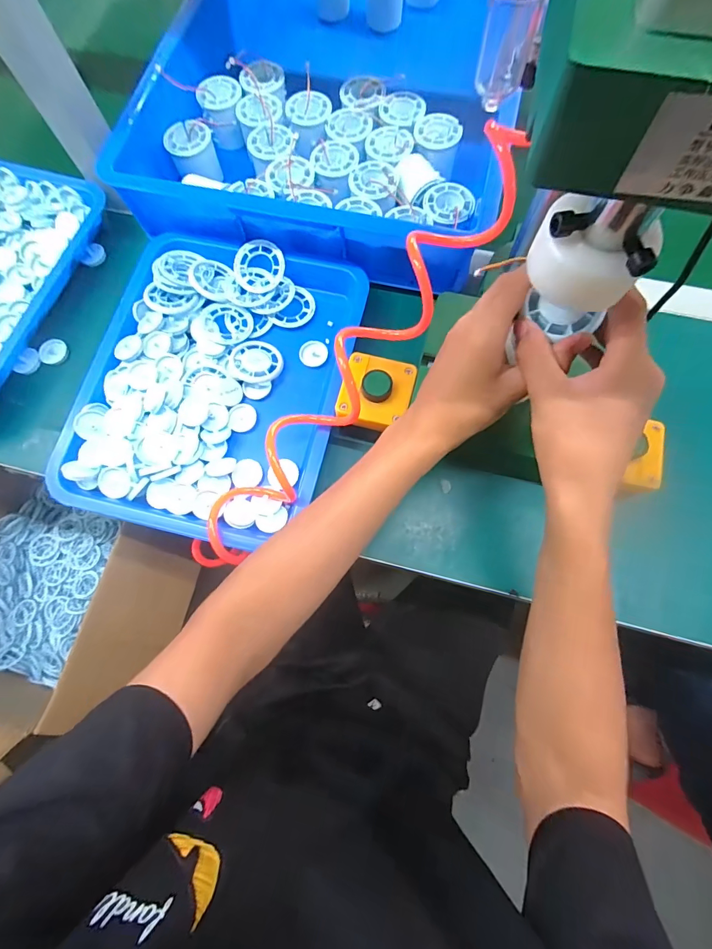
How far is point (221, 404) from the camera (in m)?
0.412
